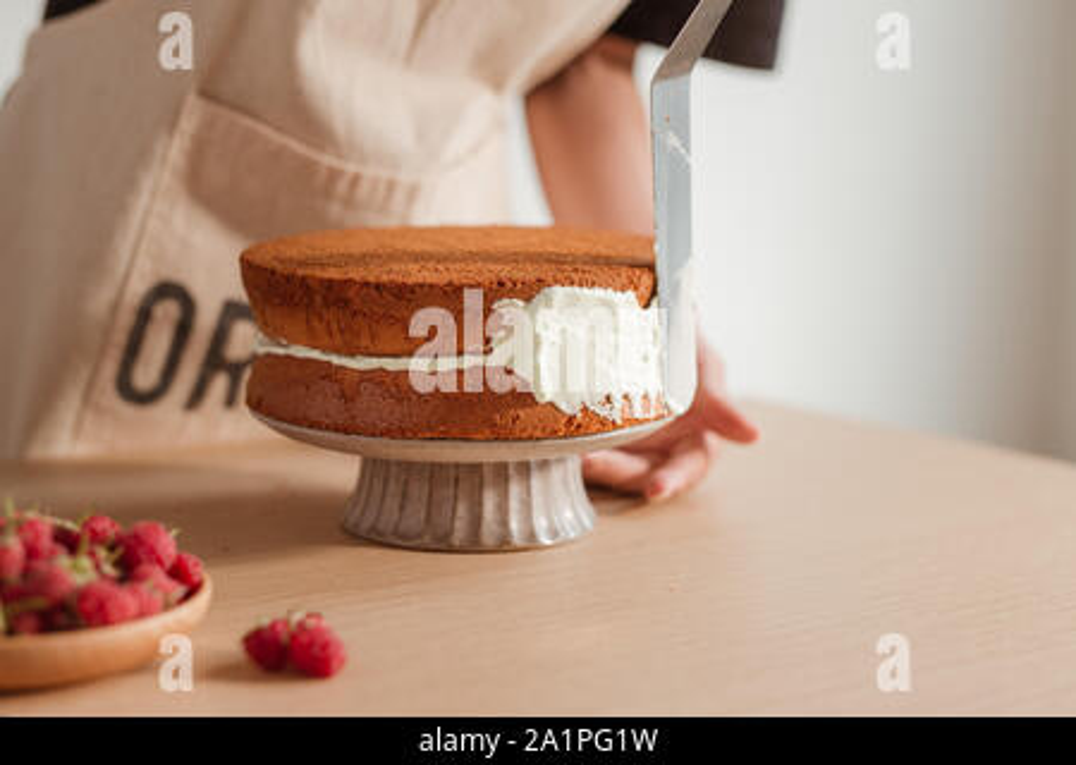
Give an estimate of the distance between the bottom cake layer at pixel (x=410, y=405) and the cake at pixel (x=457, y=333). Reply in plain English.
About 38 mm apart.
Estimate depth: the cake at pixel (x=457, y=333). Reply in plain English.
886 mm from the camera.
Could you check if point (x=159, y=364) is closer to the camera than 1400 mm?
Yes.
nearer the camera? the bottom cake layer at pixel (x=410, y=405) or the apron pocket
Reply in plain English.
Looks like the bottom cake layer.
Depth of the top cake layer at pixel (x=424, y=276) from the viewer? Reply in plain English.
The top cake layer at pixel (x=424, y=276) sits about 893 mm away.
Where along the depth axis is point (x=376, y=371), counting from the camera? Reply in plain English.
Close to 898 mm.
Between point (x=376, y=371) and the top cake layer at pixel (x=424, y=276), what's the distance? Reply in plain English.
Close to 46 mm.
